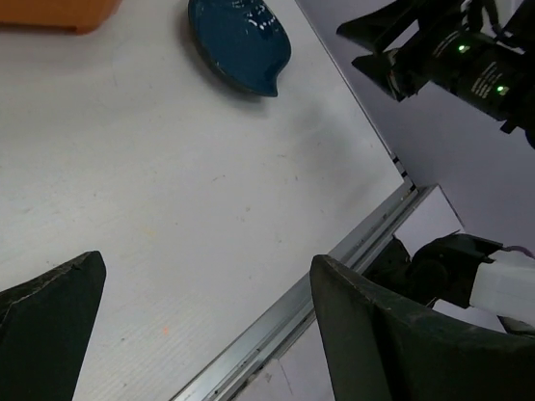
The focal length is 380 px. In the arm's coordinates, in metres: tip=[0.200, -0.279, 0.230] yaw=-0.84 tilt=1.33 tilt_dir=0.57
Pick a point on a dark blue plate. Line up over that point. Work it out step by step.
Dark blue plate: at (244, 42)
Spot straight below the gripper: (78, 321)
Error right in the picture ≈ 0.149 m
Error up in the picture ≈ 0.363 m
Picture right, in the arm's axes = (cos(yaw), sin(yaw)) = (cos(-0.84), sin(-0.84)) = (0.667, -0.745)
Picture up, in the arm's axes = (-sin(yaw), cos(yaw)) = (0.745, 0.667)
Move = error right × picture right + error up × picture up = 0.149 × (0.667, -0.745) + 0.363 × (0.745, 0.667) = (0.370, 0.131) m
New position = tip + move = (0.200, -0.279) + (0.370, 0.131) = (0.570, -0.148) m
Length of the move = √(0.370² + 0.131²) = 0.393 m
Lined up already (within 0.02 m)? 0.393 ≥ 0.02, so no
